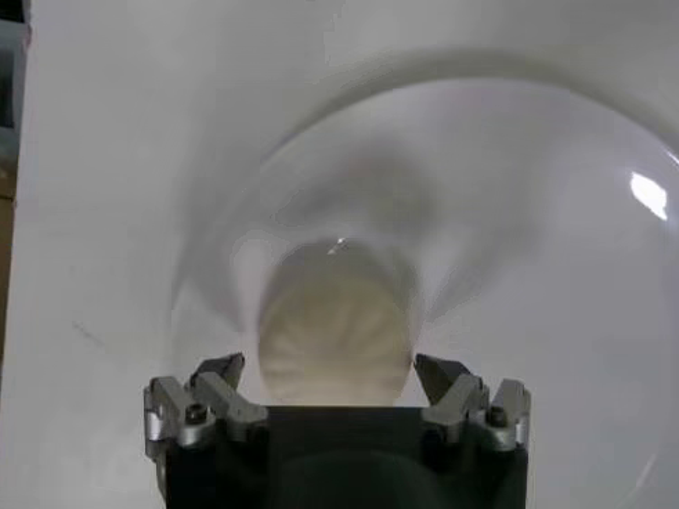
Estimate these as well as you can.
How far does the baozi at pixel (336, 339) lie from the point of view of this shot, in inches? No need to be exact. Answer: 9
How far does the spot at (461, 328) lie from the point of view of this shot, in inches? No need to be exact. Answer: 10
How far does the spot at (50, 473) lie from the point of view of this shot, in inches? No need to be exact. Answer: 10
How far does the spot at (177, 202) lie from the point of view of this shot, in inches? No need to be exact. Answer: 10
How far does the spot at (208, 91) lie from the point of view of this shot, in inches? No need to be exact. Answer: 10
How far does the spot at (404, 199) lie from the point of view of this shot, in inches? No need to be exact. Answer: 10
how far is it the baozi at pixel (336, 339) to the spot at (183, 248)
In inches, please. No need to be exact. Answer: 4
